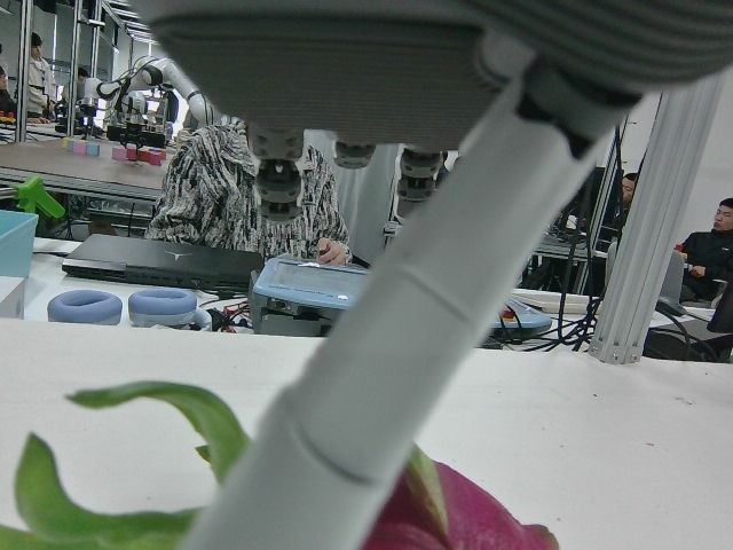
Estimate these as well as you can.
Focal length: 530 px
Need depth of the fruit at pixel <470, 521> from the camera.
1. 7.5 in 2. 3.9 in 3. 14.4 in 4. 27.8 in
1

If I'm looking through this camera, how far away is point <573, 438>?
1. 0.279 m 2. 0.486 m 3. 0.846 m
2

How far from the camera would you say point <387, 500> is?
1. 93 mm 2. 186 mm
2

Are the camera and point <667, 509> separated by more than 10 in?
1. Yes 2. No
1

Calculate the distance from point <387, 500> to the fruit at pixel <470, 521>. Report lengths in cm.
3.2 cm

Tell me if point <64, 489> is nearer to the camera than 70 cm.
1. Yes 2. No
1

